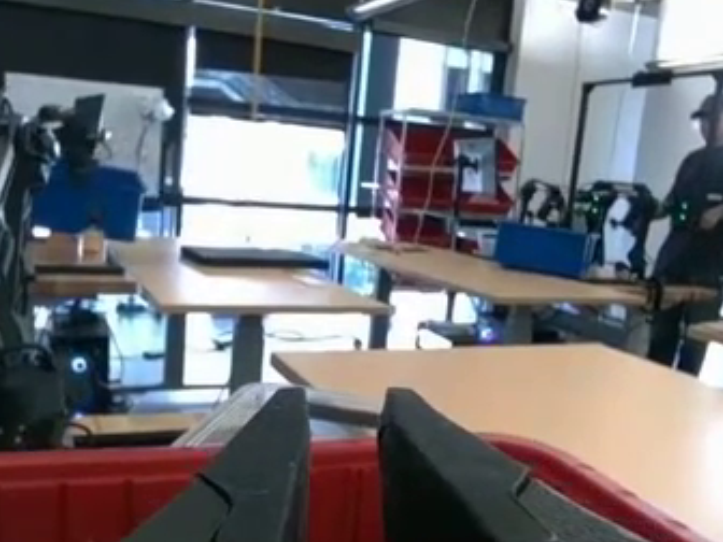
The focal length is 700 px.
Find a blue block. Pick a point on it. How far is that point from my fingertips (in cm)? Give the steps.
Where the fingertips would meet: pixel (356, 416), depth ~ 10.9 cm
Blue block: pixel (539, 250), depth ~ 325.7 cm
Forward = object depth - fingertip depth = 325.7 - 10.9 = 314.8 cm
Right of the fingertips ~ 115.9 cm
Down from the fingertips ~ -23.7 cm
Total distance = sqrt(forward**2 + right**2 + down**2) = sqrt(314.8**2 + 115.9**2 + (-23.7)**2) = 336.3 cm
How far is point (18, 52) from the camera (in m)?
4.48
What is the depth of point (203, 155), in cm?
490.2
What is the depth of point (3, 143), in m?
0.72
